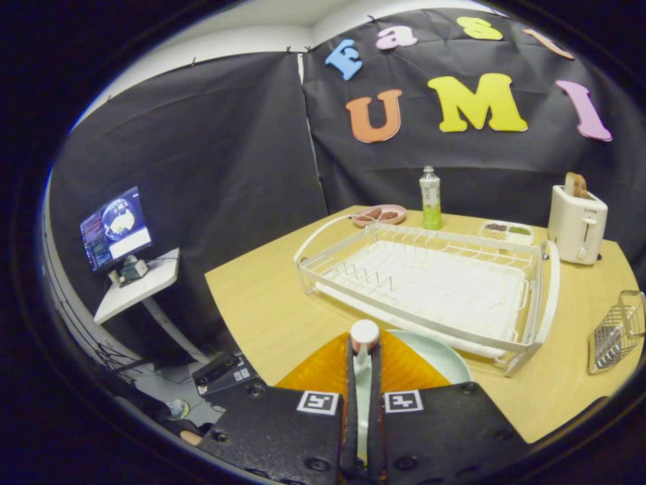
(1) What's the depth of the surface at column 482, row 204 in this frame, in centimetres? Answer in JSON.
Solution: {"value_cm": 63.7}
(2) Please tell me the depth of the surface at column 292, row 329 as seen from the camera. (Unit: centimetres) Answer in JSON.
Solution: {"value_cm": 34.4}
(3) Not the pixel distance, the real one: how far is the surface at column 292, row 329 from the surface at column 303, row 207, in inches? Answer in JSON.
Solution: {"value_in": 35.9}
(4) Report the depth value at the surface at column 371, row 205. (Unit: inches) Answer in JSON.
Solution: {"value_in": 41.2}
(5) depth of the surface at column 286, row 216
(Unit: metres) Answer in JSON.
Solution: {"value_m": 1.120}
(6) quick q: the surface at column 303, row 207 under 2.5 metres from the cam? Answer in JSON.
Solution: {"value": true}
